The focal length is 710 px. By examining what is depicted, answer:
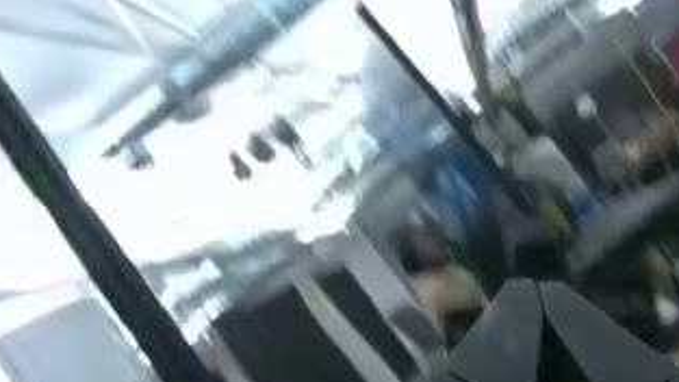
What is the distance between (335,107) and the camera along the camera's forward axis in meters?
4.44

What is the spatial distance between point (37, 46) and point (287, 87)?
137.5 centimetres

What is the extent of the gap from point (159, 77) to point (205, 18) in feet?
1.44

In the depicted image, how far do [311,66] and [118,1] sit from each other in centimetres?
120.1

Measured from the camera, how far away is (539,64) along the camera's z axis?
4536mm

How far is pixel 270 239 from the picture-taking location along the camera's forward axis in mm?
4612

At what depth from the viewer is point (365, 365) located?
4405 mm

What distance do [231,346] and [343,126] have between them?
146.3 cm

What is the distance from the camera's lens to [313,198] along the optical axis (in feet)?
14.93

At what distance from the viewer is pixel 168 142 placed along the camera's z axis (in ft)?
14.59

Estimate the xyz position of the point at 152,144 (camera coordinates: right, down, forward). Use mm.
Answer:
(-1068, -276, 4418)

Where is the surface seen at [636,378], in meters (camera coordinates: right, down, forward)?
(0.031, 0.019, 0.069)

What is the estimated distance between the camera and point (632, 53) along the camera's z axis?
14.242 ft

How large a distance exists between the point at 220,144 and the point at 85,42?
3.438 ft

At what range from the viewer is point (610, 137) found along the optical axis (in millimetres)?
4428

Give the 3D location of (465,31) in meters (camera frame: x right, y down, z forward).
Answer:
(0.755, -0.953, 4.155)

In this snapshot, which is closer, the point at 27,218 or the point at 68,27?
the point at 68,27

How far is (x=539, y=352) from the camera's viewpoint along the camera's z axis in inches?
3.13

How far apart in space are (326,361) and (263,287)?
2.029 feet
